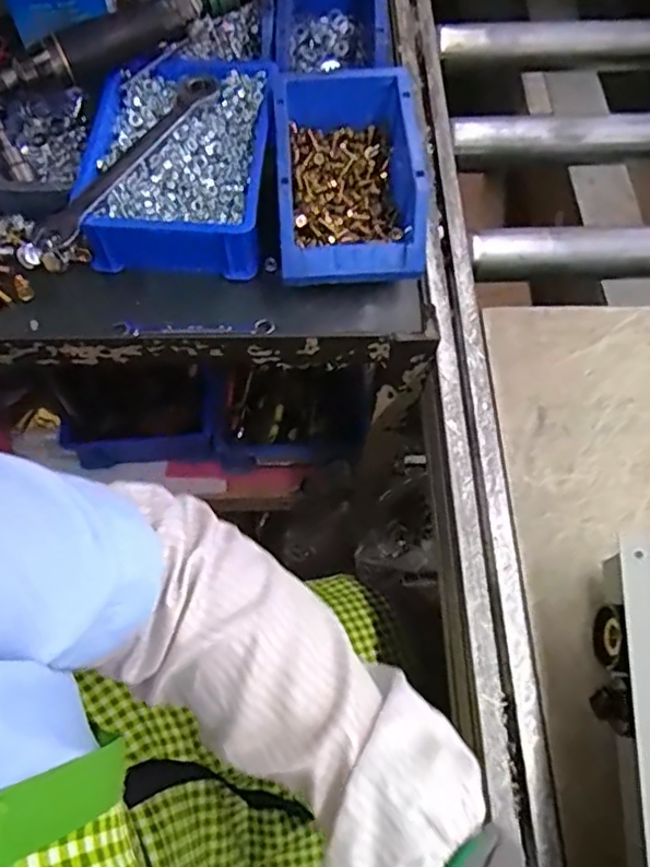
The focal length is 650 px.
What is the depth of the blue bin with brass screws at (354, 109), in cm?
54.2
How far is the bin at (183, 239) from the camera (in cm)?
56.5
